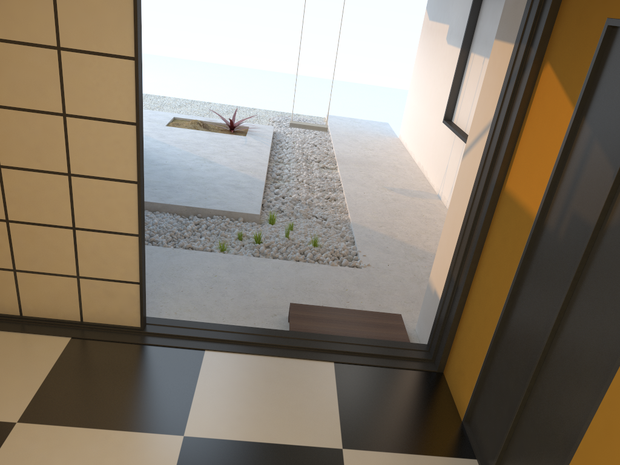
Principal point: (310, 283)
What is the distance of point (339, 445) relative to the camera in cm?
227

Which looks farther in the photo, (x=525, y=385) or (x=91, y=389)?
(x=91, y=389)

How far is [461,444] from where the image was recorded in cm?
237

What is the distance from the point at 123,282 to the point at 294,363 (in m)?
0.94

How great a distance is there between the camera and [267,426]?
90.8 inches

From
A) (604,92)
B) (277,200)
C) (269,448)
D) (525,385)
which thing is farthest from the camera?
(277,200)

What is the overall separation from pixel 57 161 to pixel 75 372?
3.11ft

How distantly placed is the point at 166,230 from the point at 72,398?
2.09m

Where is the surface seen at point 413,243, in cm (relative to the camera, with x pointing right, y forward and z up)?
(90, 464, 34)

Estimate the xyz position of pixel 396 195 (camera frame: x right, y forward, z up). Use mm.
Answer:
(935, 5754, 945)

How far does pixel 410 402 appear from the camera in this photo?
2.57 metres

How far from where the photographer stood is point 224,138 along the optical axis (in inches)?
260

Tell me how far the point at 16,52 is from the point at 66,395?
4.66 feet

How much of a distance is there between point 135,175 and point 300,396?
1.25m

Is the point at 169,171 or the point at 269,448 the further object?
the point at 169,171

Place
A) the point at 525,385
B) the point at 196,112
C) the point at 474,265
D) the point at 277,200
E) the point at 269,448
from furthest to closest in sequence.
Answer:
the point at 196,112, the point at 277,200, the point at 474,265, the point at 269,448, the point at 525,385

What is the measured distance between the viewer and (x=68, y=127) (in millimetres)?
2275

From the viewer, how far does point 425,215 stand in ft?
17.4

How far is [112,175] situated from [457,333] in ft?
5.91

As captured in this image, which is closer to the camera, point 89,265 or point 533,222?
point 533,222

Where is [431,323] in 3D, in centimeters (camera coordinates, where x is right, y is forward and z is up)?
(71, 311, -24)

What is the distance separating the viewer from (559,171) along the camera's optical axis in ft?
6.26

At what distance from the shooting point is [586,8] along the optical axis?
1816 mm
